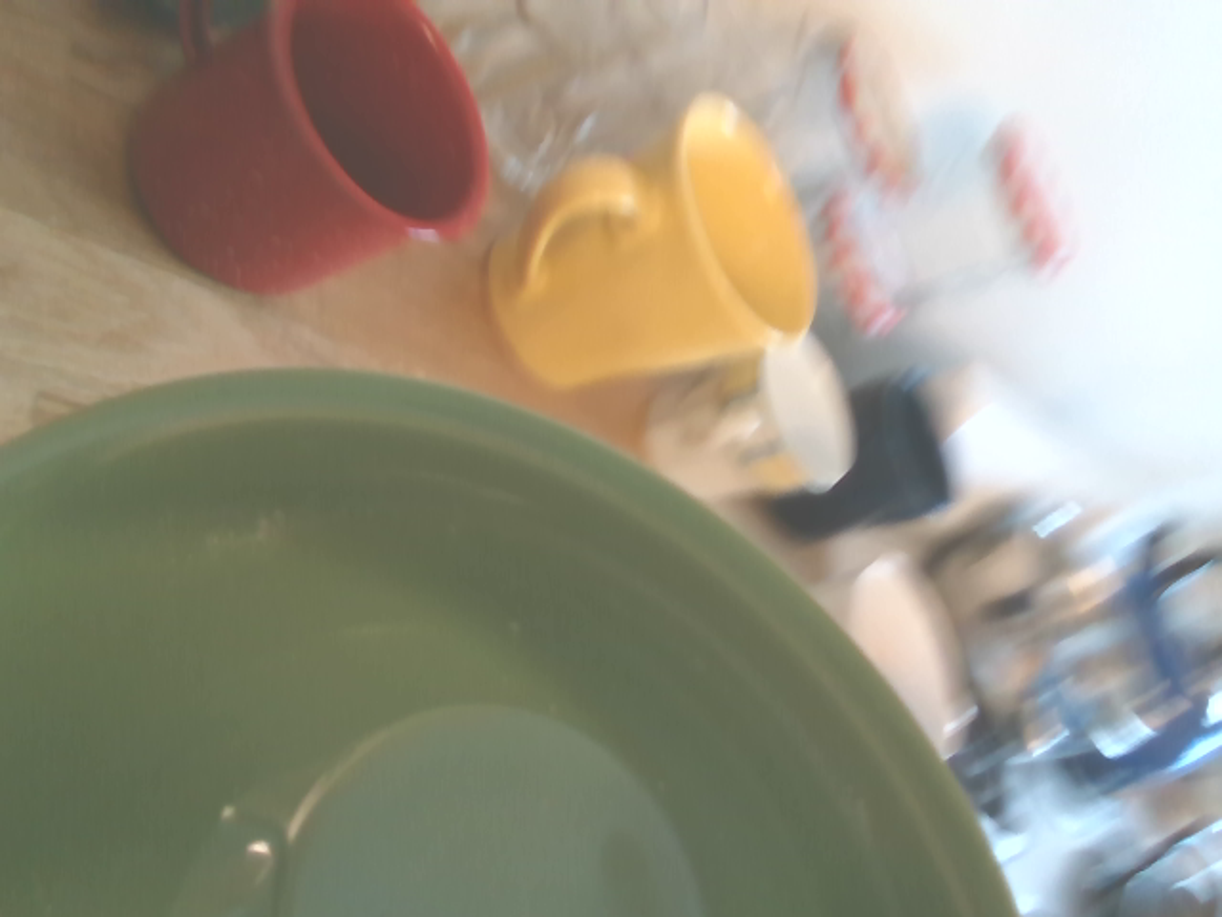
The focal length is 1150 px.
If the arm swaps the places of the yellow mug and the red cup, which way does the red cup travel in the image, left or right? right
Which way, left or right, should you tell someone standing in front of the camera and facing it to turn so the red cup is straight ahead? right
